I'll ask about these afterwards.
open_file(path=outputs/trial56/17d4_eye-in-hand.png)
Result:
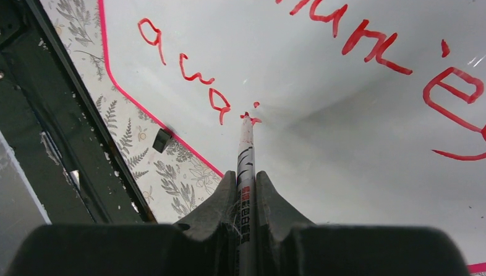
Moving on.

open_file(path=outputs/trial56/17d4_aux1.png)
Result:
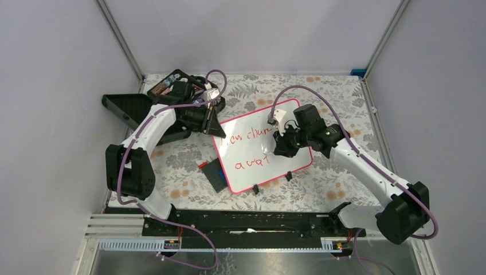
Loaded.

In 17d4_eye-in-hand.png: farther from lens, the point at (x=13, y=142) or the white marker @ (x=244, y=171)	The point at (x=13, y=142)
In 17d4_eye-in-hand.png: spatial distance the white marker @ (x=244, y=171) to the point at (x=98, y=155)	10.9 in
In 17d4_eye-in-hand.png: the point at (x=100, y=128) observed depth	13.4 in
